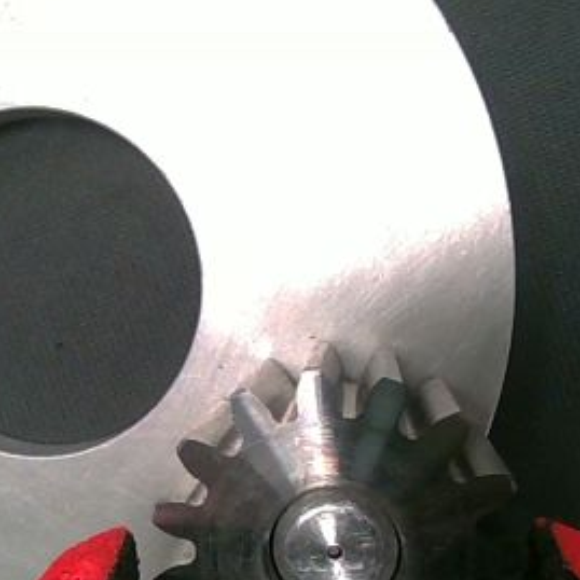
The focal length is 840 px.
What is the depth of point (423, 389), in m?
0.096
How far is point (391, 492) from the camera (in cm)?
8.7
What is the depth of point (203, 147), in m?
0.114
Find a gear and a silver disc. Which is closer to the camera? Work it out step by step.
Gear: pixel (341, 499), depth ≈ 8.8 cm
Silver disc: pixel (231, 18), depth ≈ 11.1 cm
Compare the depths: 8.8 < 11.1
Answer: gear
